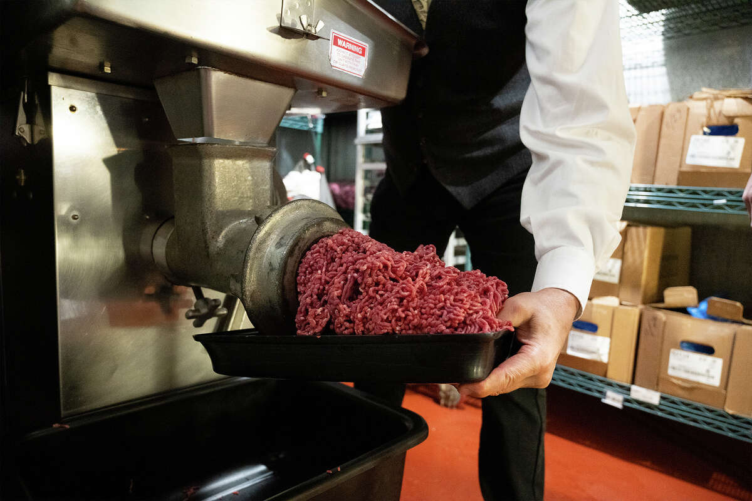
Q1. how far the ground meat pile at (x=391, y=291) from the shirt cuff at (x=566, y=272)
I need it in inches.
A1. Approximately 11.8 inches.

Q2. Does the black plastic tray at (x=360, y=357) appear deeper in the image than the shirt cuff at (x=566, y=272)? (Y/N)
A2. N.

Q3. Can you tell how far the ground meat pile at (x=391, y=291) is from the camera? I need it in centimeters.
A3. Approximately 62.9 centimeters.

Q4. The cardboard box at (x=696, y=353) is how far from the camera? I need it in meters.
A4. Approximately 1.589 meters.

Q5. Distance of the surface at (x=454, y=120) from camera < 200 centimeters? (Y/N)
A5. Y.

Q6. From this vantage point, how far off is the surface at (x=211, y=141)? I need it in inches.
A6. Approximately 31.1 inches.

